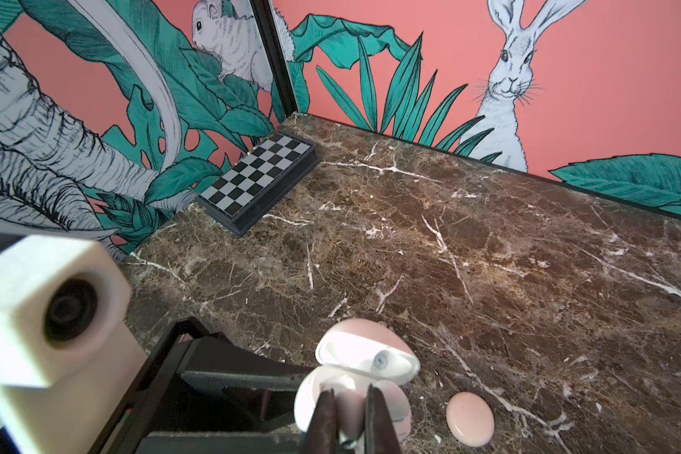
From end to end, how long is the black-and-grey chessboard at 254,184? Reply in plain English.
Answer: Roughly 246 mm at its longest.
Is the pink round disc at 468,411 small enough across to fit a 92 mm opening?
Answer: yes
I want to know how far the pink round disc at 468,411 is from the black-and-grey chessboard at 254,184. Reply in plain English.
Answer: The distance is about 495 mm.
